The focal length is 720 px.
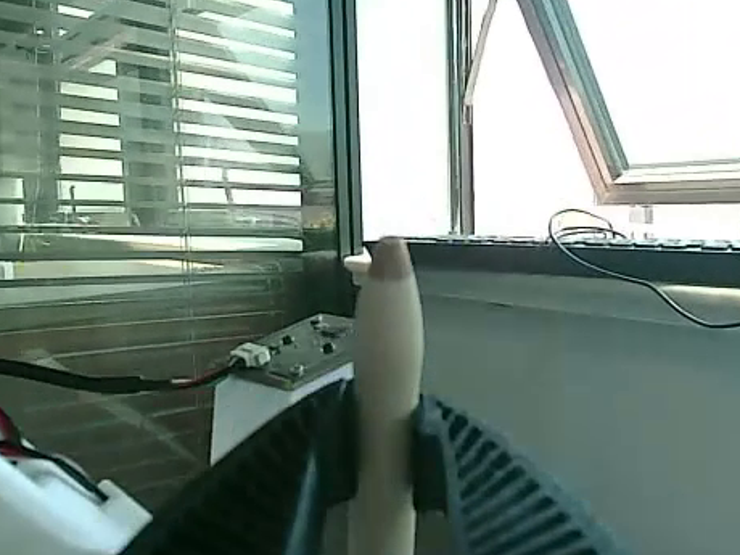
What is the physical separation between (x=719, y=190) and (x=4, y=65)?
0.771 meters

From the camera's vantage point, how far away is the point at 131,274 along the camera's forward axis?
72.4cm

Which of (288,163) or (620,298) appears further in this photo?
(288,163)

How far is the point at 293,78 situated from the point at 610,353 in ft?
1.512

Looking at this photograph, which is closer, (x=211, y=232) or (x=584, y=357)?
(x=584, y=357)

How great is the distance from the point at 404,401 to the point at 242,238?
0.681 meters

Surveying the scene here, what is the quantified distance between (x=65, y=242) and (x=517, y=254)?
1.357ft

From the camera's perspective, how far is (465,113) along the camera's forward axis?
2.928 ft

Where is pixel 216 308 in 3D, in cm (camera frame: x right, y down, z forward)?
(-15.9, 3.2, 77.2)

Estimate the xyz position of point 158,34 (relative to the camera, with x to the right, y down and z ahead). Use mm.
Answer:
(-205, -237, 724)

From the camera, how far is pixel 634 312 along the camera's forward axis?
49.6 cm

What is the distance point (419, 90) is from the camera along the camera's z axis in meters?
0.866

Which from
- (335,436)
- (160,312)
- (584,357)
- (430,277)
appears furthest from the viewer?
(160,312)

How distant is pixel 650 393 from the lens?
0.531m

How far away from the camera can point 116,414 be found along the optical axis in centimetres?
73.7

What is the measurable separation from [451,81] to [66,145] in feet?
1.459

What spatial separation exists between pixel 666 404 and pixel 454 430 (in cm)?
46.1

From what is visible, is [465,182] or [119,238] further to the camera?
[465,182]

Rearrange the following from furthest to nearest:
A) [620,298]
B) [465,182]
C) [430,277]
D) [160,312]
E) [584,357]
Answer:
[465,182], [160,312], [430,277], [584,357], [620,298]

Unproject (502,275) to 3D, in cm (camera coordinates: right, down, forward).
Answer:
(11.1, -0.1, 59.7)

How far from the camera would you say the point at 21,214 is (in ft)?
2.193

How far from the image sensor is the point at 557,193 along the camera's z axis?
0.970 m

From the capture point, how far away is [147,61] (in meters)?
0.720
